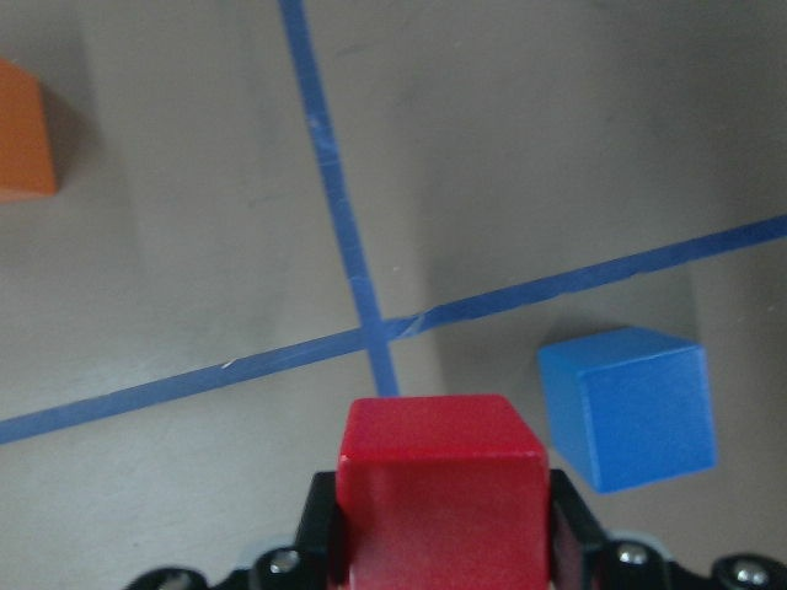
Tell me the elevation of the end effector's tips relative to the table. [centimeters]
9.9 centimeters.
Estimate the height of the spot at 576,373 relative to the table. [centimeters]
4.6 centimeters.
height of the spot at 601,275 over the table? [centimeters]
0.0 centimeters.
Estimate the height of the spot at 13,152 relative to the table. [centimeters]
2.7 centimeters.
